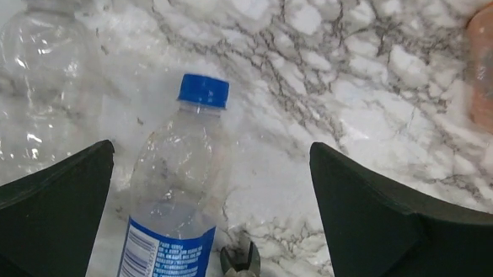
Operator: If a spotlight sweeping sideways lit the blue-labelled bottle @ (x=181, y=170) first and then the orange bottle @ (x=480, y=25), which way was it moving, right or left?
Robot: right
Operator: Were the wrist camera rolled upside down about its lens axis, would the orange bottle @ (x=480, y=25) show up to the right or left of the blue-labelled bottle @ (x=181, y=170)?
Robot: left
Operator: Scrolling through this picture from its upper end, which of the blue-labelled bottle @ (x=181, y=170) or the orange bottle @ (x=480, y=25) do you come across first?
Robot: the orange bottle
